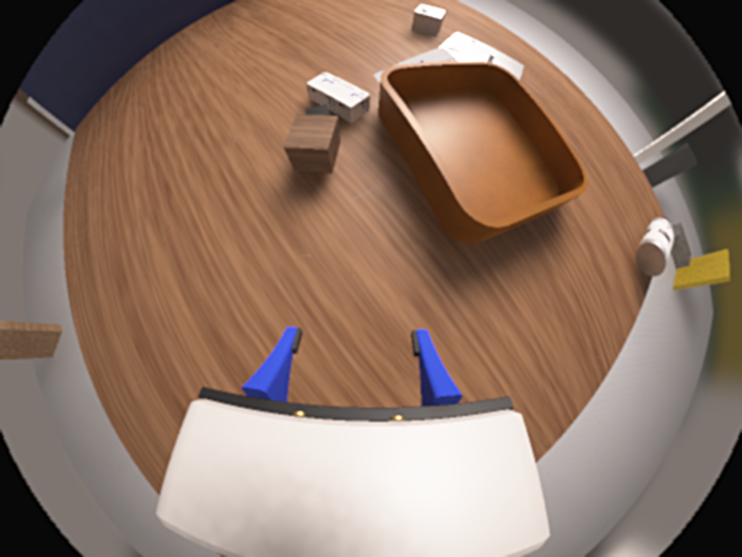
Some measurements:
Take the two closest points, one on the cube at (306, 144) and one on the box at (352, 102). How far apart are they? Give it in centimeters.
Roughly 3 cm.
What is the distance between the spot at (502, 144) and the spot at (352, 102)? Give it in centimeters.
Roughly 20 cm.
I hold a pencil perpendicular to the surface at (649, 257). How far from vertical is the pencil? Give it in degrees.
Roughly 90°.
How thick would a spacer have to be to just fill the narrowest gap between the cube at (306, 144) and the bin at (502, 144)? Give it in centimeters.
Roughly 6 cm.
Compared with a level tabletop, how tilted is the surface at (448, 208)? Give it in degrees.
Roughly 90°.
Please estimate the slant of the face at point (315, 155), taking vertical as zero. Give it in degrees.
Roughly 1°.
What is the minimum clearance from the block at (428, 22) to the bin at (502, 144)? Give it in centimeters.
Roughly 17 cm.
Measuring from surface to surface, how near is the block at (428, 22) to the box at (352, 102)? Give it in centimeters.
Roughly 25 cm.
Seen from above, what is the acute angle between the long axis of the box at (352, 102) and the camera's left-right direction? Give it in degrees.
Roughly 42°.
